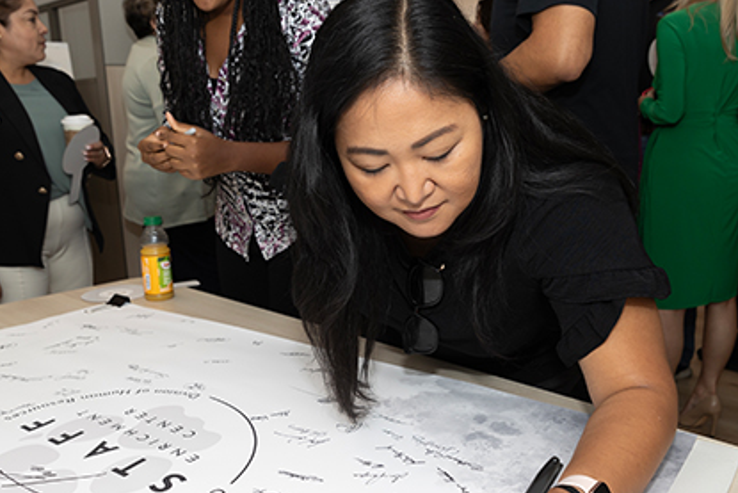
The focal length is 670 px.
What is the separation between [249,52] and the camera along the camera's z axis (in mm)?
1261

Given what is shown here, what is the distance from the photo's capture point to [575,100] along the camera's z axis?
132 centimetres

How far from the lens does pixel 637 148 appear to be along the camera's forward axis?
1.39 metres

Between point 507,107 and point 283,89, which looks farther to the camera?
point 283,89

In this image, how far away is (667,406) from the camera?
64 cm

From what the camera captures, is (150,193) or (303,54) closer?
(303,54)

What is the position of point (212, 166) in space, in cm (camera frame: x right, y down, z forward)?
(-26, -13, 114)

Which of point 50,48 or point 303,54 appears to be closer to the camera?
point 303,54

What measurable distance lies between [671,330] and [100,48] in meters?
2.28

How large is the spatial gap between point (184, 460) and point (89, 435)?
0.13m

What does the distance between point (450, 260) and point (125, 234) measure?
2.28 metres

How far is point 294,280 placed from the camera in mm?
873

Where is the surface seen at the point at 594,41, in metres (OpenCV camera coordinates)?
(0.42, -0.38, 1.28)

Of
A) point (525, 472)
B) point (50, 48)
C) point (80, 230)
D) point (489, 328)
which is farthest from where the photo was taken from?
point (50, 48)

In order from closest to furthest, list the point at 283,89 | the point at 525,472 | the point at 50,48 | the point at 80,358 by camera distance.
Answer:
the point at 525,472
the point at 80,358
the point at 283,89
the point at 50,48

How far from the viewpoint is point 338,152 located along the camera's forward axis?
28.8 inches

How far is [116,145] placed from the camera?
2771 millimetres

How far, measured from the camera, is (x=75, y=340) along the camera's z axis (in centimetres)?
105

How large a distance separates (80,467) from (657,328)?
23.8 inches

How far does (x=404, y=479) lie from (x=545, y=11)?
884 millimetres

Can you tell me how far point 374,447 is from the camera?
69cm

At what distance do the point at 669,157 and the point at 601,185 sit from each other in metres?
1.29

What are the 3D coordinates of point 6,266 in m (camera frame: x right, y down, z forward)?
(-1.03, 0.06, 1.91)
